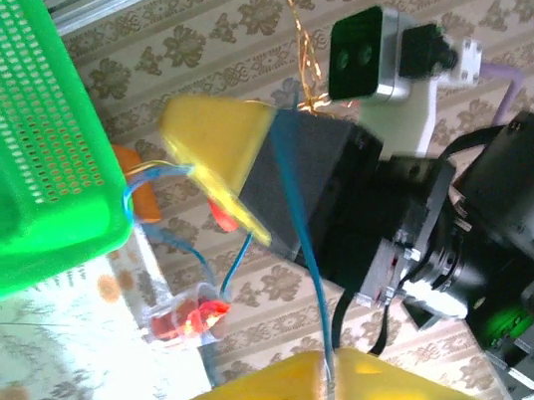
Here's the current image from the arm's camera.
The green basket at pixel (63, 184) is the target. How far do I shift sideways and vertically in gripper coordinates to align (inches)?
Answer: 10.7 in to the left; 2.4 in down.
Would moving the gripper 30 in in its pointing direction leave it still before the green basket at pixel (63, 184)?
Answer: Nope.
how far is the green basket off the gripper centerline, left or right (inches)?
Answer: 10.7 in to the left.
